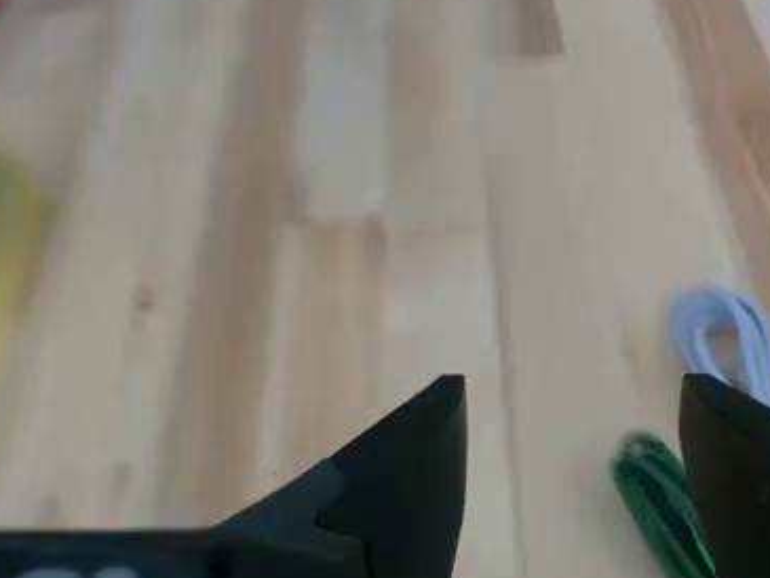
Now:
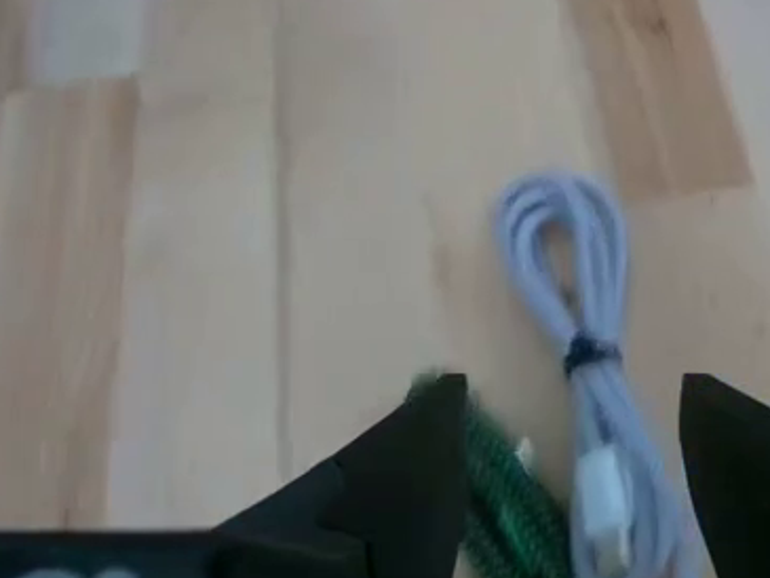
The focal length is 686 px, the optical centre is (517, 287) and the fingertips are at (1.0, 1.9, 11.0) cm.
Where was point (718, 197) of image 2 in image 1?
out of view
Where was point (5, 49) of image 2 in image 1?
[281, 192]
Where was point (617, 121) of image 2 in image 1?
[754, 248]
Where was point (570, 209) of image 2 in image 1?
[731, 315]
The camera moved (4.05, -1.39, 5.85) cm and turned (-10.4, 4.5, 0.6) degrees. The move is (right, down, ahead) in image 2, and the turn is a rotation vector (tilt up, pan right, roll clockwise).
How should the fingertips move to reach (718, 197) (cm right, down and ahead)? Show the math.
Same point in image 1: out of view, so can't triangulate
Estimated depth ≈ 18.8 cm
Right of the camera = (x - centre x) * depth / focal length = (718 - 517) * 18.8 / 686 = 5.5 cm
Down from the camera = (y - centre y) * depth / focal length = (197 - 287) * 18.8 / 686 = -2.5 cm
Offset = (right, down, depth) - fingertips = (5.5, -2.5, 18.8) - (1.0, 1.9, 11.0) = (4.5, -4.4, 7.8) cm
Is that point where the fingertips would close? no
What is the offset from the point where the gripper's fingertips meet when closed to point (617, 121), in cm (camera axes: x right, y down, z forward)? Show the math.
Same point in image 1: (754, 248)
Lens distortion: small
Without the rotation = (754, 248) rotated by (10.4, -4.5, -0.6) degrees = (700, 121)
Disparity in x = 700 - 617 = 83 px
Pixels from centre = 700 - 517 = 183 px
Depth = (focal length * move right - pixels from centre * move ahead) / disparity = (686 * 4.05 - 183 * 5.85) / 83 = (2778.3 - 1070.55) / 83 = 1707.75 / 83 = 20.6 cm
Right of the camera = (x - centre x) * depth / focal length = (617 - 517) * 20.6 / 686 = 3.0 cm
Down from the camera = (y - centre y) * depth / focal length = (121 - 287) * 20.6 / 686 = -5.0 cm
Offset = (right, down, depth) - fingertips = (3.0, -5.0, 20.6) - (1.0, 1.9, 11.0) = (2.0, -6.9, 9.6) cm
Is that point where the fingertips would close? no
